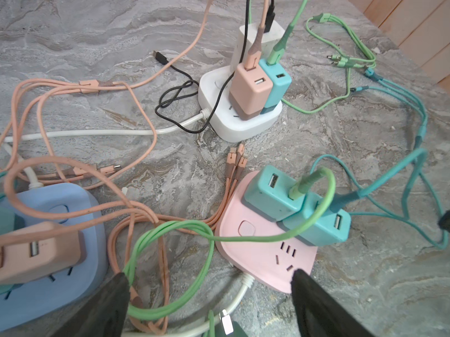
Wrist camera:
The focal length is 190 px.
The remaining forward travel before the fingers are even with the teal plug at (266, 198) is 0.072 m.
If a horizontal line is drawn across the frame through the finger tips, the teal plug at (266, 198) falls above it.
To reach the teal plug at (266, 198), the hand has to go right.
